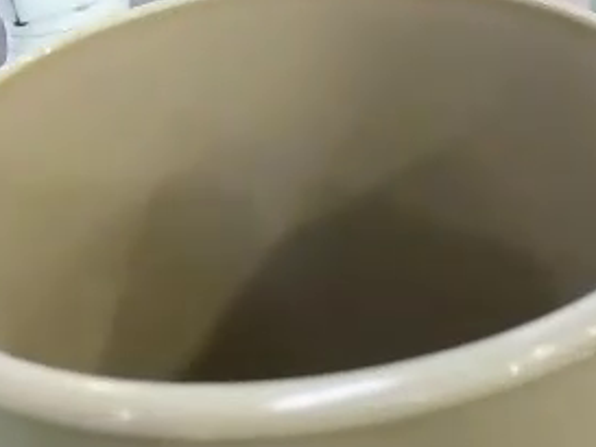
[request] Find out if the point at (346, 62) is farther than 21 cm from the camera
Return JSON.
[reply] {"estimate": false}
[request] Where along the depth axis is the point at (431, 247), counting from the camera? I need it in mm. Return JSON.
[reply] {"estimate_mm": 115}
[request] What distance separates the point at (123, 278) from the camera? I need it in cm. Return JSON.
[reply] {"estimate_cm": 11.1}
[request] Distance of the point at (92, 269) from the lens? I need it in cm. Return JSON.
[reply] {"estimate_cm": 10.7}
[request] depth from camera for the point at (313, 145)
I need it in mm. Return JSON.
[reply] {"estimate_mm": 114}
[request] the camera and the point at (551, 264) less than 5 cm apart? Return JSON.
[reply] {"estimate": false}
